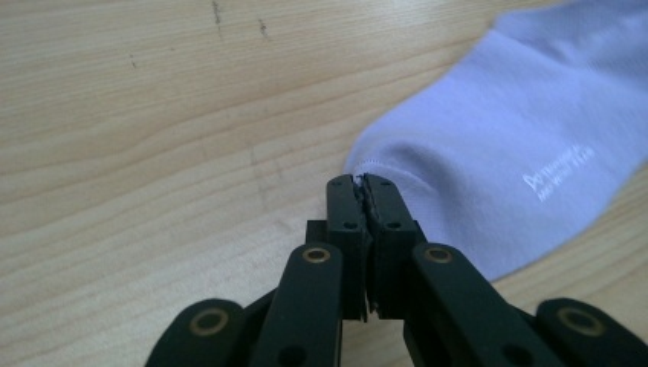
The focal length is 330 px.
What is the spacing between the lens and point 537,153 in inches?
5.04

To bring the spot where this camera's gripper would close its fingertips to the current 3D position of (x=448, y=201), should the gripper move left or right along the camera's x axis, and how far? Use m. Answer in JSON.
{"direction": "right", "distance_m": 0.033}

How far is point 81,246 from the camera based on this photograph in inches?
4.82

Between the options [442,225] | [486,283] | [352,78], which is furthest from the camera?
[352,78]

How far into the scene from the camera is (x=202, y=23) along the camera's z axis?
167 mm

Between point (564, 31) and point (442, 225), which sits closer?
point (442, 225)

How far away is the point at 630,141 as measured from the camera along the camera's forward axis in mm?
136

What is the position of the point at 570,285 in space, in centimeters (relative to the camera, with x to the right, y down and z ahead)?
(9.2, 3.8, 12.3)

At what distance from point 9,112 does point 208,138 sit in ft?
0.288

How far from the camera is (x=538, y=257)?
0.116 metres

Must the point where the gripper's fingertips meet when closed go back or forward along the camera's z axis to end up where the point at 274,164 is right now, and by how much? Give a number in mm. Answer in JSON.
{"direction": "forward", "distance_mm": 24}

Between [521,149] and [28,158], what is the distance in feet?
0.653

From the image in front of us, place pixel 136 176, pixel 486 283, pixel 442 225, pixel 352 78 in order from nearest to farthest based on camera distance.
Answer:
pixel 486 283, pixel 442 225, pixel 136 176, pixel 352 78

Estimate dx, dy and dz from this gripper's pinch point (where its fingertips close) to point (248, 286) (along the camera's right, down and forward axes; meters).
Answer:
(-0.037, 0.030, 0.006)

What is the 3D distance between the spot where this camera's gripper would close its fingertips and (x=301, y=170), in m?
0.033

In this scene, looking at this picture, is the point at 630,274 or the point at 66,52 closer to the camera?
the point at 630,274

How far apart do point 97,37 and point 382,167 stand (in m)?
0.153

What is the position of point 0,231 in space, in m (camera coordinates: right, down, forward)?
(-0.121, 0.018, 0.123)

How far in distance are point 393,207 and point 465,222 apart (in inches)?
1.55

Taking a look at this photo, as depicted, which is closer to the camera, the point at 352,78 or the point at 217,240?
the point at 217,240

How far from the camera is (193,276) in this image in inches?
4.72

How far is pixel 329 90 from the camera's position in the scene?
153 millimetres

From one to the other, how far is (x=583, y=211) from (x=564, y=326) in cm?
8.9

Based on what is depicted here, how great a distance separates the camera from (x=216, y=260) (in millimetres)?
122

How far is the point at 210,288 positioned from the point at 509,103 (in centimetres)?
14.5

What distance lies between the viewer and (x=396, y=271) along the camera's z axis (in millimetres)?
77

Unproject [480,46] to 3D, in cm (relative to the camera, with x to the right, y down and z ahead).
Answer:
(7.7, -6.8, 16.3)
